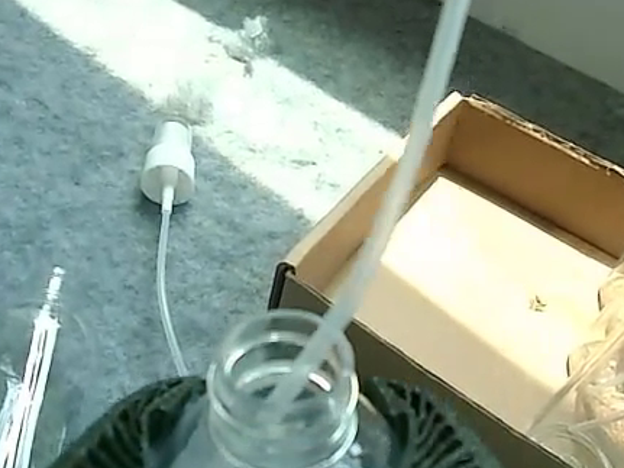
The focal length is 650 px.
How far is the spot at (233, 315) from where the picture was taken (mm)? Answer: 254 mm
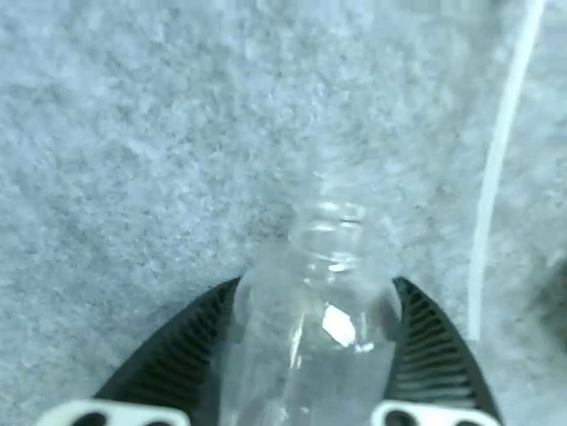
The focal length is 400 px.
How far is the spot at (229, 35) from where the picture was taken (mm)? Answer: 94 mm
